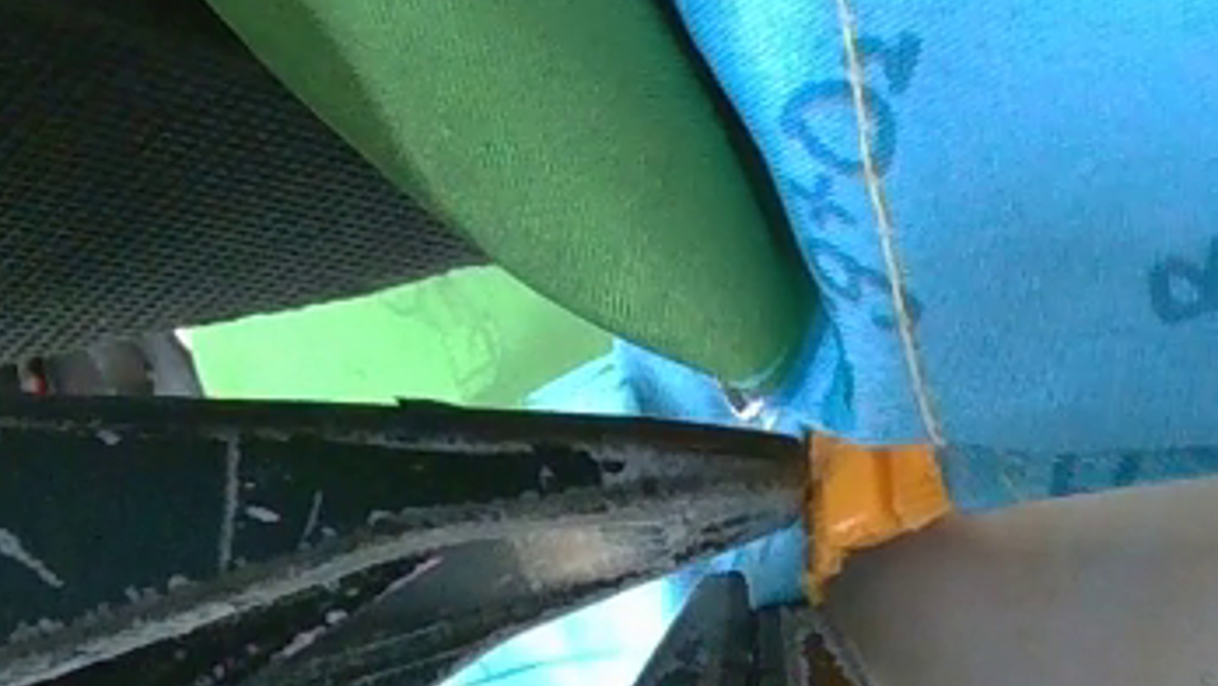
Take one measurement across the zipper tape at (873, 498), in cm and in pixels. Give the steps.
True size ≈ 1.1 cm
Opposite edges: (810, 516), (946, 516)
Apparent size = 946 - 810 = 136 px
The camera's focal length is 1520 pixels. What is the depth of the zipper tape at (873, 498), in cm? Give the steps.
Distance from the camera = focal length · true size / apparent size = 1520 · 1.1 / 136 = 12.3 cm
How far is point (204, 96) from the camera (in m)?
0.104
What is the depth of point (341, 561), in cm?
9.3
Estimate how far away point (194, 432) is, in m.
0.088
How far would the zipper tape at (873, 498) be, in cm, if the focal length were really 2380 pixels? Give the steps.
Distance from the camera = focal length · true size / apparent size = 2380 · 1.1 / 136 = 19.2 cm
